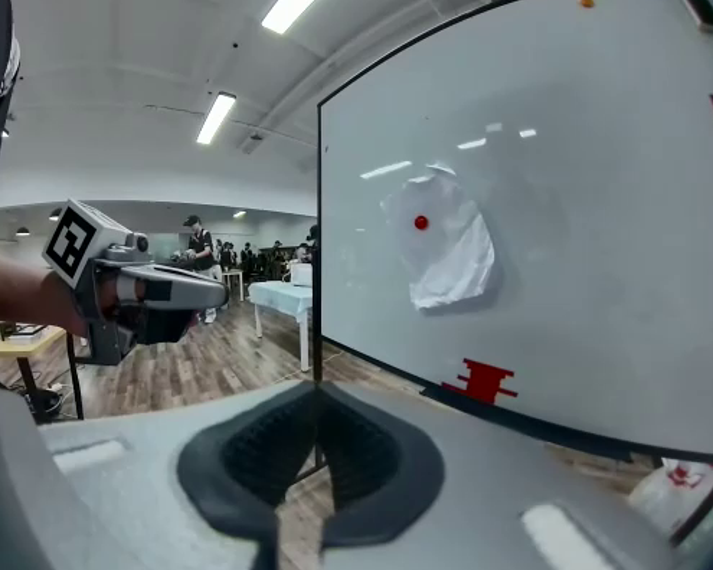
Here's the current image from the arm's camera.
(1) does point x=231, y=146 sit closer to the lens than the sheet at x=445, y=248 does
Solution: nope
(2) What distance is point x=427, y=241 from the camera at (cm)?
Solution: 48.3cm
(3) From the camera's point of view, is point x=399, y=219 or point x=476, y=167 farther away?
Solution: point x=399, y=219
(4) Give the depth of point x=291, y=84 relative to the camera. Give it in cm.
Solution: 235.1cm
